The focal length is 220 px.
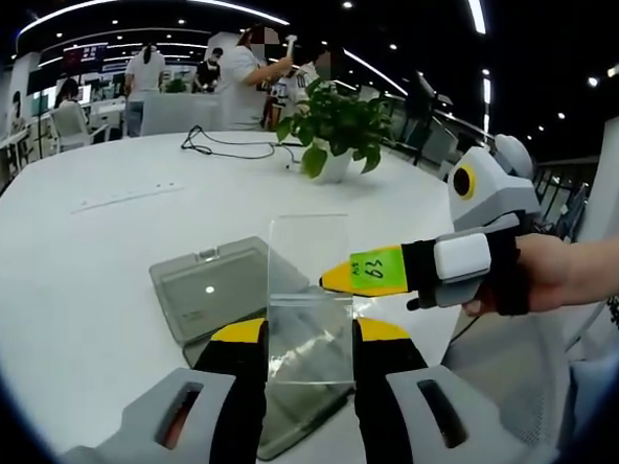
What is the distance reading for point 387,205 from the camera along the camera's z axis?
646 mm

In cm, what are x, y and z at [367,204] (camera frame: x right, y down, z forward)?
(16.5, -7.8, 61.0)

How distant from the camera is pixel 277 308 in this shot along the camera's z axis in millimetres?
119

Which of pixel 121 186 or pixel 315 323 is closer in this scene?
pixel 315 323

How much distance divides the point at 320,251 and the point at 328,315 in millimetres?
38

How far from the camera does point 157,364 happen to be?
0.15 meters

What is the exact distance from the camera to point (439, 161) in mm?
4445

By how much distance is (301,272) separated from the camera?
0.13 meters

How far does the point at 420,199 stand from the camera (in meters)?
0.82

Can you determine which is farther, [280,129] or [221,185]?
[280,129]

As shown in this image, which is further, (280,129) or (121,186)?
(280,129)

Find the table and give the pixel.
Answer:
(52, 246)

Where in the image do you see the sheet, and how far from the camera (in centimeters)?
(308, 287), 12.4 centimeters

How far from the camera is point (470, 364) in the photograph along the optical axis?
194 millimetres

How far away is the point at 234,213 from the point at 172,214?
0.400 feet

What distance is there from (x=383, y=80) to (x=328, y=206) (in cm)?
532.2

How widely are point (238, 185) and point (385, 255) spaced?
1.517 ft

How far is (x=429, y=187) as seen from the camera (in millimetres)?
1086

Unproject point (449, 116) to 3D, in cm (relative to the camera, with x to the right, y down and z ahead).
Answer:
(336.3, -273.2, 397.7)
